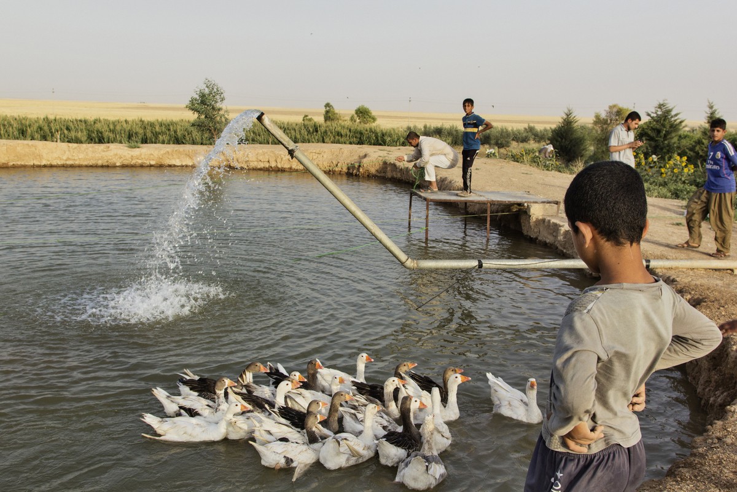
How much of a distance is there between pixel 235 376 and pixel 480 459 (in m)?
3.28

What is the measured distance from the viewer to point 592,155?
102ft

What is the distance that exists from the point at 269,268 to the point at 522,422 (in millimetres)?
6849

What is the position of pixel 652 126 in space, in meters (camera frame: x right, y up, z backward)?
(13.10, 5.48, -26.64)

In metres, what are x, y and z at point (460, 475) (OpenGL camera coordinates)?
(0.90, -2.23, -5.61)

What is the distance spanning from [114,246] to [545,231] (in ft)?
34.9

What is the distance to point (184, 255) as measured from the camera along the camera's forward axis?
13.0m

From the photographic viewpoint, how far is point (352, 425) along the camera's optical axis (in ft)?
20.8

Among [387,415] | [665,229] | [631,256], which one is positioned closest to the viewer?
[631,256]

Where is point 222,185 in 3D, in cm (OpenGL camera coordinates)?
(-626, 259, -2469)

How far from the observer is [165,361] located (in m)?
7.69

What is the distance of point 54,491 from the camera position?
5.19 metres

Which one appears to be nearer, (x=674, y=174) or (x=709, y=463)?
(x=709, y=463)

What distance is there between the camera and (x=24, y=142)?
28.2m

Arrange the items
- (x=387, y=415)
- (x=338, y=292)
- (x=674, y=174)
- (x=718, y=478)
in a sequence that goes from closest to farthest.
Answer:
(x=718, y=478) < (x=387, y=415) < (x=338, y=292) < (x=674, y=174)

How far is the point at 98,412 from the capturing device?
253 inches

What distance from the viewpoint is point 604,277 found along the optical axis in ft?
7.81

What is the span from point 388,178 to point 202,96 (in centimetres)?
1167

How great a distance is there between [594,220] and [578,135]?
1205 inches

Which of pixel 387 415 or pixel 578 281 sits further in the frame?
pixel 578 281

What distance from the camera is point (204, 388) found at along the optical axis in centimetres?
667

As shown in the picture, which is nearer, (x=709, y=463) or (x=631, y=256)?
(x=631, y=256)

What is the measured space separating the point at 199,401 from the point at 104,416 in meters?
1.05
